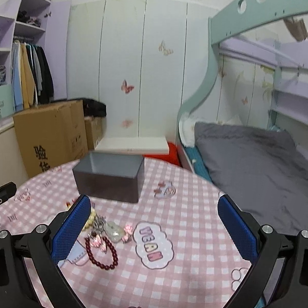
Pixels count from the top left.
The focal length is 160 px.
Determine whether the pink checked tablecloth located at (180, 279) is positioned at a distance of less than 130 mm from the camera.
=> No
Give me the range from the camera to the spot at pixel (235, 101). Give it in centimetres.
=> 141.0 cm
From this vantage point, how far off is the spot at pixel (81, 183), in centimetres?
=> 30.8 cm
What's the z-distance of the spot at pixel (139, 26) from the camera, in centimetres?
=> 108.6 cm
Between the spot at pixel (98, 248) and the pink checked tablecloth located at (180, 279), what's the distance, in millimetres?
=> 133 mm
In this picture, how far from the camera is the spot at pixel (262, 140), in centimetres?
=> 111.9 cm
